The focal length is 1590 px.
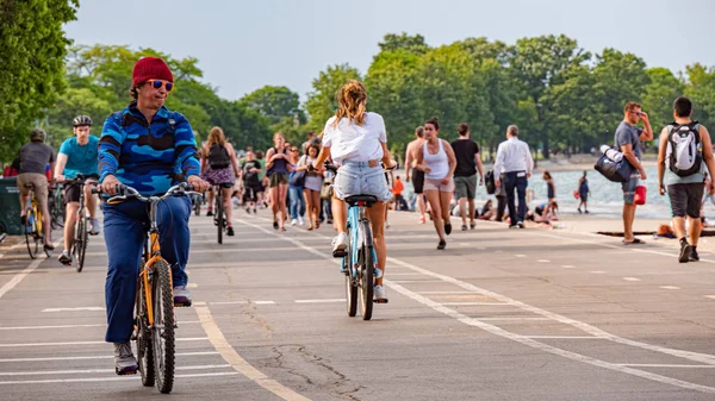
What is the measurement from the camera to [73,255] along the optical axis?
787 inches

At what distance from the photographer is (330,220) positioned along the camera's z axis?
3406 cm

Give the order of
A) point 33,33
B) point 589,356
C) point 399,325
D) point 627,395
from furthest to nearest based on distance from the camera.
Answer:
1. point 33,33
2. point 399,325
3. point 589,356
4. point 627,395

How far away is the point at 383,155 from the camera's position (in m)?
12.9

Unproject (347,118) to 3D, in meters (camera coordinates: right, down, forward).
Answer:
(-0.08, -0.66, 12.85)

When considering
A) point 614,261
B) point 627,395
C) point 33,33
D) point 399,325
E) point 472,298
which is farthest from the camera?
point 33,33

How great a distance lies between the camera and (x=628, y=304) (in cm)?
1330

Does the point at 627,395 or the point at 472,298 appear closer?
the point at 627,395

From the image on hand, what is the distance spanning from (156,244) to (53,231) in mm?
26219

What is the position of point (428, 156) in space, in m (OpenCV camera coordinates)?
(1.06, -0.66, 23.78)

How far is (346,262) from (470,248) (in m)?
10.0

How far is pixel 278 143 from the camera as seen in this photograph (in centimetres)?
3098

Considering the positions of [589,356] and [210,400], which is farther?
[589,356]

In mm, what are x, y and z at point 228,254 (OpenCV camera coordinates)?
(-1819, 754, 22359)

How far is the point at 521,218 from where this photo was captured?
29.2 metres

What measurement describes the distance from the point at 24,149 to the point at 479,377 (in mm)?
14620

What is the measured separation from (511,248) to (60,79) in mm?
17083

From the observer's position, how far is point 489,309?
12820 mm

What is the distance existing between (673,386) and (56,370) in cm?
361

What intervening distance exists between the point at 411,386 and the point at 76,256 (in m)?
11.2

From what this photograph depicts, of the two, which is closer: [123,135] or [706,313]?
[123,135]

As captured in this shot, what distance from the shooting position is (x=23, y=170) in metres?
22.1

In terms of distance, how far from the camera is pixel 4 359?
9977mm
